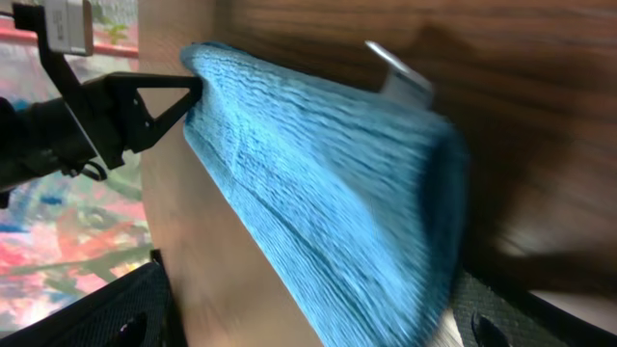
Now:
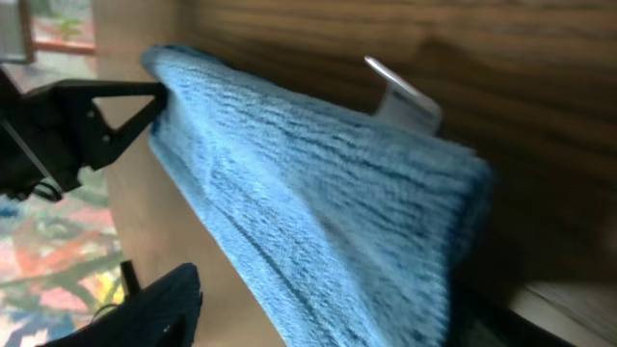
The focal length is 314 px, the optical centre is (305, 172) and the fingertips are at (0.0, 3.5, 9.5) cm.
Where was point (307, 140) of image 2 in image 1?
[317, 113]
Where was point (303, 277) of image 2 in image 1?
[320, 236]
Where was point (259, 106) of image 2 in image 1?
[280, 87]
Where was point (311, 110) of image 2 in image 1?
[322, 89]
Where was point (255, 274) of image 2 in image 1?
[274, 241]
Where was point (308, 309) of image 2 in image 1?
[327, 265]
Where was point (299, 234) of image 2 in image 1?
[316, 198]
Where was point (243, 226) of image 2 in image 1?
[265, 199]
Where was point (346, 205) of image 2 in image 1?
[345, 163]
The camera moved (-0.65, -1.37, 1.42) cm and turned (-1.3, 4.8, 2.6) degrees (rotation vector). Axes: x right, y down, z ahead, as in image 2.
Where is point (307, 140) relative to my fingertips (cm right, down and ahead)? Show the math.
Match in image 1: (317, 113)
Lens distortion: small
Without the rotation = (317, 113) rotated by (1.3, -4.8, -2.6) degrees = (288, 106)
Parallax in y = 106 − 140 = -34 px
Pixels from centre = 106 − 172 = -66 px
Depth = (focal length × move down − pixels from centre × move ahead) ÷ parallax = (314 × (-1.37) − (-66) × 1.42) ÷ (-34) = (-430.18 − (-93.72)) ÷ (-34) = -336.46 ÷ (-34) = 9.9 cm
Right of the camera = (x − centre x) × depth ÷ focal length = (307 − 305) × 9.9 ÷ 314 = 0.1 cm
Down from the camera = (y − centre y) × depth ÷ focal length = (140 − 172) × 9.9 ÷ 314 = -1.0 cm
From the fingertips = (right, down, depth) − fingertips = (0.1, -1.0, 9.9) − (0.0, 3.5, 9.5) = (0.1, -4.5, 0.4) cm
If I closed now, would that point be between the fingertips? no
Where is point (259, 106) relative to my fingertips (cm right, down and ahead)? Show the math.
Match in image 1: (280, 87)
Lens distortion: small
Without the rotation = (280, 87) rotated by (1.3, -4.8, -2.6) degrees = (249, 80)
Parallax in y = 80 − 106 = -26 px
Pixels from centre = 80 − 172 = -92 px
Depth = (focal length × move down − pixels from centre × move ahead) ÷ parallax = (314 × (-1.37) − (-92) × 1.42) ÷ (-26) = (-430.18 − (-130.64)) ÷ (-26) = -299.54 ÷ (-26) = 11.5 cm
Right of the camera = (x − centre x) × depth ÷ focal length = (259 − 305) × 11.5 ÷ 314 = -1.7 cm
Down from the camera = (y − centre y) × depth ÷ focal length = (106 − 172) × 11.5 ÷ 314 = -2.4 cm
From the fingertips = (right, down, depth) − fingertips = (-1.7, -2.4, 11.5) − (0.0, 3.5, 9.5) = (-1.7, -5.9, 2.0) cm
If I closed now, would that point be between the fingertips? no
